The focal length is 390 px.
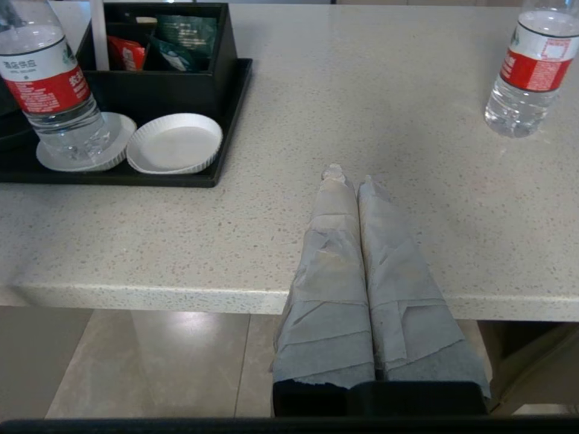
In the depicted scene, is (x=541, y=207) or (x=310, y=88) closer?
(x=541, y=207)

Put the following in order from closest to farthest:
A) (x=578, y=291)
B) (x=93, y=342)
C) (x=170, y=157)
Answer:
(x=578, y=291), (x=170, y=157), (x=93, y=342)

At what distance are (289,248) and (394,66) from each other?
0.335 meters

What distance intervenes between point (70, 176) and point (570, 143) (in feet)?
1.747

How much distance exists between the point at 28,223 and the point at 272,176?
232 mm

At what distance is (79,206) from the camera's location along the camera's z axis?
39.5 cm

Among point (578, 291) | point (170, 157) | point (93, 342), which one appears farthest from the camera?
point (93, 342)

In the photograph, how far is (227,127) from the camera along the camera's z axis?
0.452 m

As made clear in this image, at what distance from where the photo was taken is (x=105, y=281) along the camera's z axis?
33.0cm

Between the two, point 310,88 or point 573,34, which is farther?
point 310,88

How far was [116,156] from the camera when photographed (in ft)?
1.363

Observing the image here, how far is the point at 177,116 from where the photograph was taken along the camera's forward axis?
46.0cm

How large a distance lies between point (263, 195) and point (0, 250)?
0.235 m

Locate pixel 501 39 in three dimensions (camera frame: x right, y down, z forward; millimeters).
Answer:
(319, -270, 575)

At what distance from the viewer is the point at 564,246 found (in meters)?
0.324

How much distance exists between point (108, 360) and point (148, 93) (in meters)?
0.842

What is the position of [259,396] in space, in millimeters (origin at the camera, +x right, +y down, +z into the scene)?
(-77, 443, 958)

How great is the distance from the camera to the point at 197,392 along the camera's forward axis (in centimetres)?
97.2

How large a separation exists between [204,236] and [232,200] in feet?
0.161

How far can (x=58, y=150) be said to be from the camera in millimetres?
409

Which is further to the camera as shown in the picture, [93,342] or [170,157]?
[93,342]

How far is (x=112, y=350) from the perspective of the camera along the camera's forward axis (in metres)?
1.063

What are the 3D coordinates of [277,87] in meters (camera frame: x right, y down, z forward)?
(-0.019, -0.167, 0.516)
